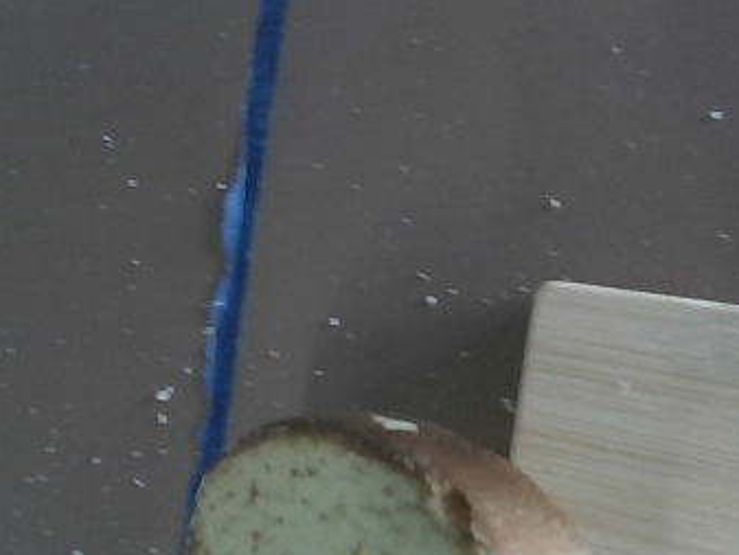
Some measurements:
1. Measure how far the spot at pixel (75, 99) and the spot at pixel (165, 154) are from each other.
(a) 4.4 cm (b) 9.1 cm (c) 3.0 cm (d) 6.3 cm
(a) 4.4 cm
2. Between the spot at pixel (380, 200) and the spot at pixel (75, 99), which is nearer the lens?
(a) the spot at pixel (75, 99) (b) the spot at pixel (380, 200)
(b) the spot at pixel (380, 200)
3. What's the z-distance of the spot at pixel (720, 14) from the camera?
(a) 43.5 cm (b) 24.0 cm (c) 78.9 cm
(b) 24.0 cm
